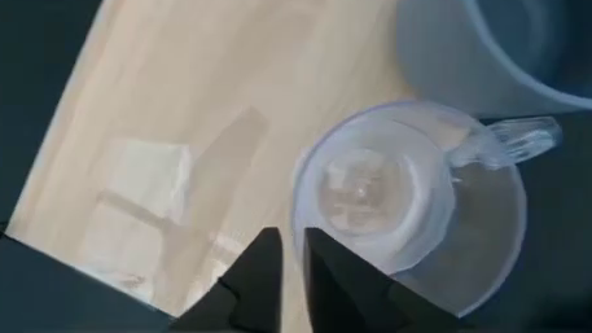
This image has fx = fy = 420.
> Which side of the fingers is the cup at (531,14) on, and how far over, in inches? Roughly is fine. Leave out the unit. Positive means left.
-5
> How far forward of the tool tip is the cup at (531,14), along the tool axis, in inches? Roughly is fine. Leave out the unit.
5
